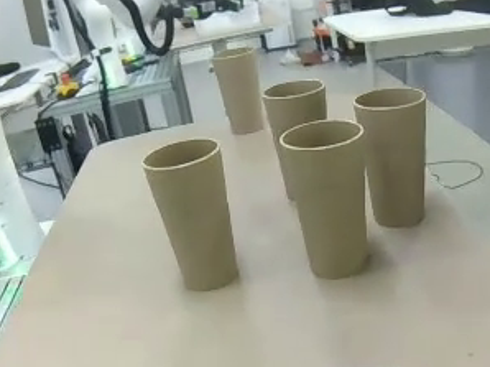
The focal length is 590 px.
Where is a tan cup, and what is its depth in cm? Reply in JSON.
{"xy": [183, 170], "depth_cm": 60.4}
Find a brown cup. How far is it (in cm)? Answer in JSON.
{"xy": [390, 114], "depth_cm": 65.0}
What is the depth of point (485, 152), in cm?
316.4
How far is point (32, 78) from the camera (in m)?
3.110
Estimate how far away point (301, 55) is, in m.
5.412
